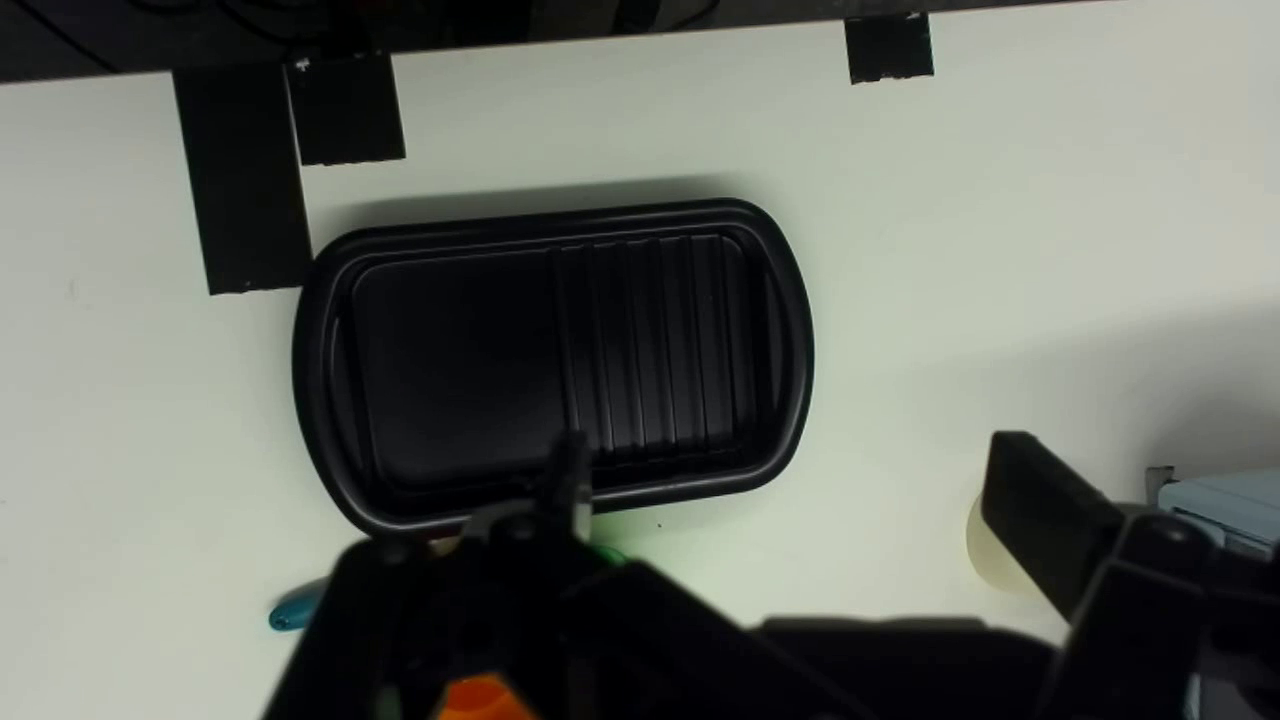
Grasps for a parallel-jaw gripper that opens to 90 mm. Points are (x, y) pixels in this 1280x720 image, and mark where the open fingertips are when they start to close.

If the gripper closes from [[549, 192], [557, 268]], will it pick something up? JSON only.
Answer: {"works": true}

